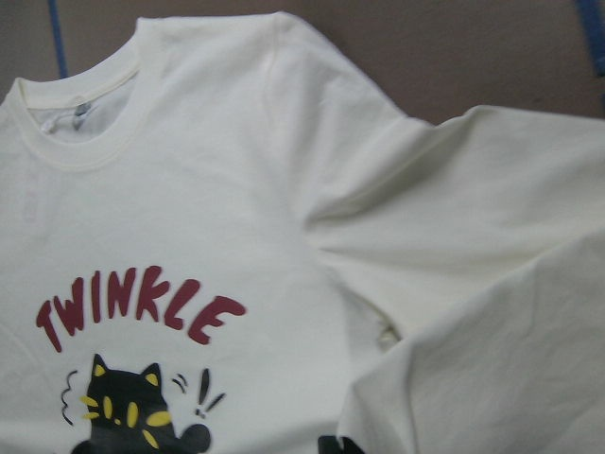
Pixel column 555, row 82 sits 23cm from the camera.
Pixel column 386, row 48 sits 27cm from the camera.
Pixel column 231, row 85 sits 32cm from the camera.
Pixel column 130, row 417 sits 36cm from the camera.
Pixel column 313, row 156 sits 30cm from the camera.
